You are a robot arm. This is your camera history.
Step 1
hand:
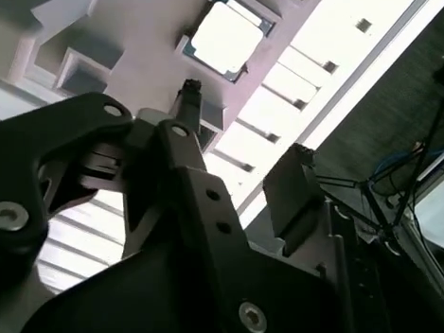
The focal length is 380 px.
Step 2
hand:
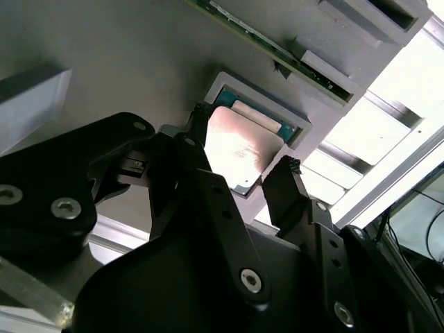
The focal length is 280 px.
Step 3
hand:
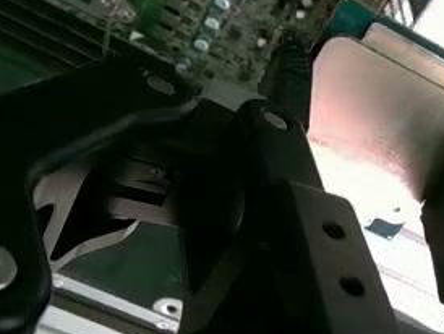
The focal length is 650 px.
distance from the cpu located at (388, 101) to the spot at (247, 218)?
2.4 inches.

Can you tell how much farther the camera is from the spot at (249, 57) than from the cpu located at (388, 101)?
9.6 inches.

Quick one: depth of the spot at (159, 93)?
4.3 inches.

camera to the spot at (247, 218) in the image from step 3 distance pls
3.7 inches.

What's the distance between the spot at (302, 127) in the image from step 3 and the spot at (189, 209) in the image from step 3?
0.9 inches.

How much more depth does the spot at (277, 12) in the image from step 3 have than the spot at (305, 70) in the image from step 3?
9.2 inches.

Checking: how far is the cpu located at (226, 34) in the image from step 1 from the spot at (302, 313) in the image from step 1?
9.2 inches.

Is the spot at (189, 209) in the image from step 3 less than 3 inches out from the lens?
No.

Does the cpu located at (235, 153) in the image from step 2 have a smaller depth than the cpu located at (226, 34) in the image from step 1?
Yes.

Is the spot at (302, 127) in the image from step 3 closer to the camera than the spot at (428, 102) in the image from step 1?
Yes.

